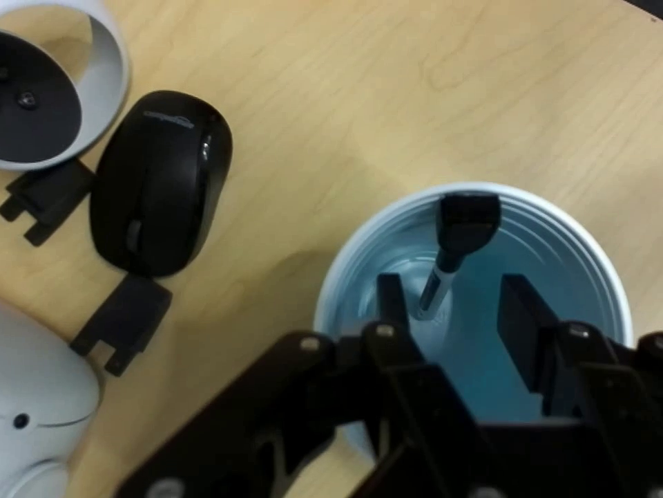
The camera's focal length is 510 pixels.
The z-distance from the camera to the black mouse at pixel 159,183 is 0.253 metres.
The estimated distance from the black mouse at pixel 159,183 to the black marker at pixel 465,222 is 0.162 metres.
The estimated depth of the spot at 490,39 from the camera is 0.283 metres.
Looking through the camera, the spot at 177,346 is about 0.275 metres away.
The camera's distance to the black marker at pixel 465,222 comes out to 0.153 metres.
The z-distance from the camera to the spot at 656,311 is 0.265 metres.
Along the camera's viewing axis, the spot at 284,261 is 0.277 metres out.
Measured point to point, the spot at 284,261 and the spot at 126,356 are 0.094 metres apart.
